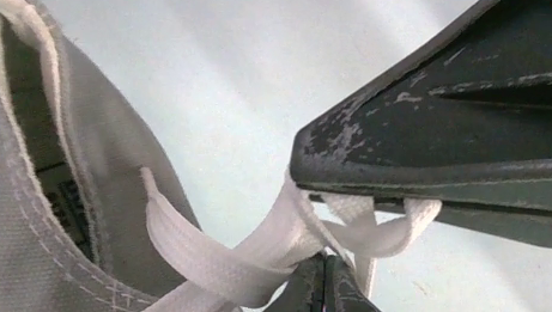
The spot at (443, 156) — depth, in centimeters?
roughly 10.5 cm

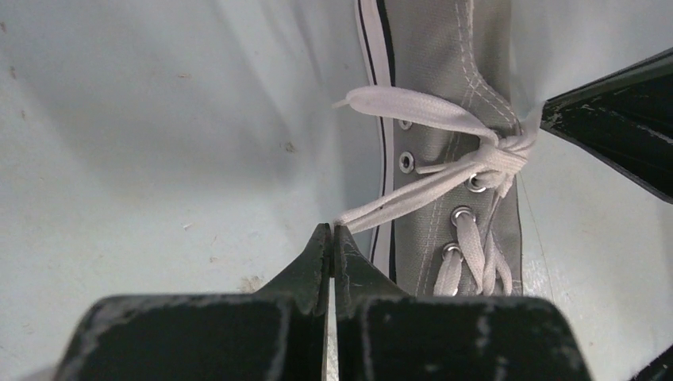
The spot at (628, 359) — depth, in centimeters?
roughly 29.9 cm

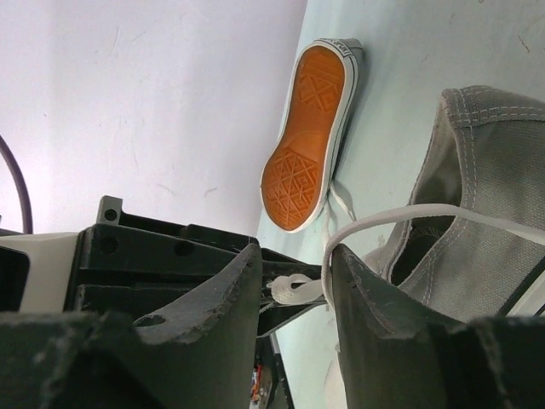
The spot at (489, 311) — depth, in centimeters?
roughly 15.3 cm

